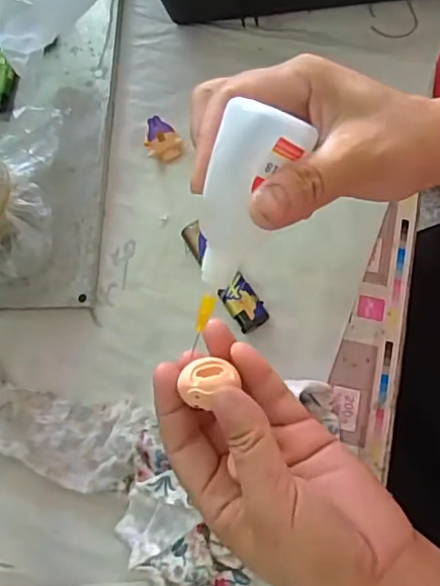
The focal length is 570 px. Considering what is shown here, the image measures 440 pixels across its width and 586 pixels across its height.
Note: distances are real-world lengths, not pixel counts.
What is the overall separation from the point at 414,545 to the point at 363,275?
15.2 cm

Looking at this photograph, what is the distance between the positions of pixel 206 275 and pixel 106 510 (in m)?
0.179

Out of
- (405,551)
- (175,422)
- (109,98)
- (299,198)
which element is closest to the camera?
(299,198)

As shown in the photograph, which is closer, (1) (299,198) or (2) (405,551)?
(1) (299,198)

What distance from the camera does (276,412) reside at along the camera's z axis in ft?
1.012

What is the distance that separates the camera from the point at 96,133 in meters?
0.403

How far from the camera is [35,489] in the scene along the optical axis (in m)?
0.362

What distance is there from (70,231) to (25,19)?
13.9 centimetres

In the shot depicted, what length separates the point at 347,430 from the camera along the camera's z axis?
1.125 feet

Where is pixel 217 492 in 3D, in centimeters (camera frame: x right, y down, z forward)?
(-0.1, 9.5, 29.3)

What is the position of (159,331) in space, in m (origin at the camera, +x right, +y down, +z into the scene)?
(-0.039, 0.023, 0.374)

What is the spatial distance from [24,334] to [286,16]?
0.297 metres

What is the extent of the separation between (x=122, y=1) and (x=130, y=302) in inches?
9.85

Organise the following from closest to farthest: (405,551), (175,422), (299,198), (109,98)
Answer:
(299,198)
(405,551)
(175,422)
(109,98)

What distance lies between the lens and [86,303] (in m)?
0.382

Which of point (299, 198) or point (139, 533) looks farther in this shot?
point (139, 533)

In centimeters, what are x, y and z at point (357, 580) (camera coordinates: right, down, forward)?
(5.9, 12.0, 25.7)

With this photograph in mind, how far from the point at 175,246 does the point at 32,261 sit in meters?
0.097

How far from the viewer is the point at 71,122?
0.410 meters

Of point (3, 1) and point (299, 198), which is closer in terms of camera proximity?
point (299, 198)

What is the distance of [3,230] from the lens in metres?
0.382

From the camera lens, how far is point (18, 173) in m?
0.379

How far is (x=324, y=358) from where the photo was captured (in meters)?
0.350
